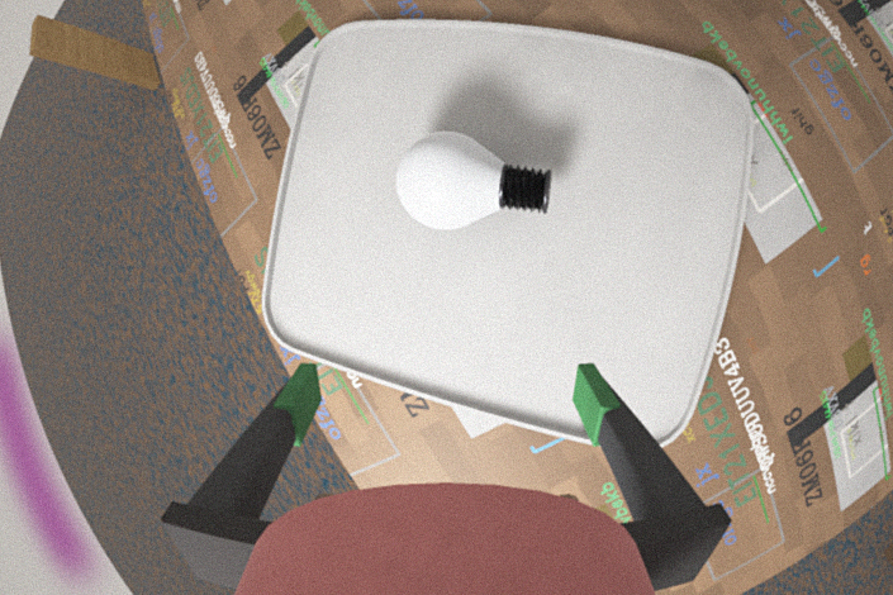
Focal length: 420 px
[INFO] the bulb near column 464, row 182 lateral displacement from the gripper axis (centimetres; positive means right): 0.8
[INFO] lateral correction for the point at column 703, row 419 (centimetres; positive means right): 17.2
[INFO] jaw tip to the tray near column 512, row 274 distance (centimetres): 14.0
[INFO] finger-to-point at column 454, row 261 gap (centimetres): 14.6
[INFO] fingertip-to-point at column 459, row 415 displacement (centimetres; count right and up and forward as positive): (0.9, -10.1, 12.3)
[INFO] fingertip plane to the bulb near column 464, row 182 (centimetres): 10.3
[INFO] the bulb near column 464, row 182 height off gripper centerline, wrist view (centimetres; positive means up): 5.5
